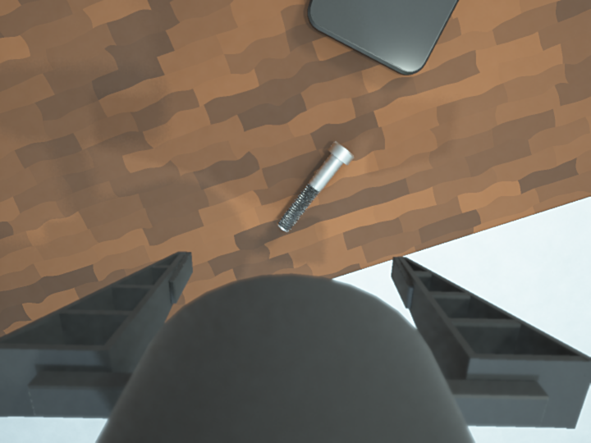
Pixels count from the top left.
[request] How far back from the bolt located at (315, 184) is pixel (565, 206) along the optical axis?
[reply] 64.7 cm
[request] what is distance of pixel (590, 166) to the camera
[reply] 25.8 cm
[request] Quick one: depth of pixel (175, 10)?
[reply] 22.8 cm
